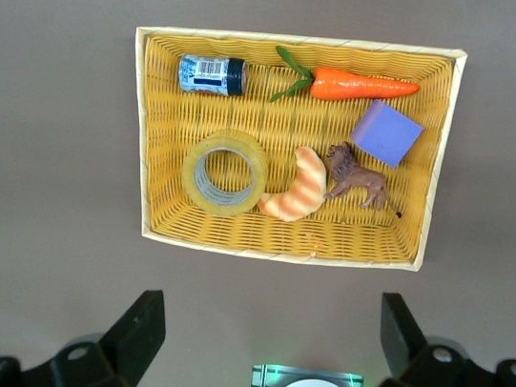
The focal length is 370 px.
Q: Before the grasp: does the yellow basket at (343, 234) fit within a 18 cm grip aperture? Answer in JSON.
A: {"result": false}
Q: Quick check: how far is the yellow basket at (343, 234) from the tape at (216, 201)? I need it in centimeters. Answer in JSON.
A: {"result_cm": 18.7}
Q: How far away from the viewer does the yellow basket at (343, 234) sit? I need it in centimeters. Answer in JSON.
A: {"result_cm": 53.7}
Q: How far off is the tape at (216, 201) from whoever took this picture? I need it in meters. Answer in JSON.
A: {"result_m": 0.508}
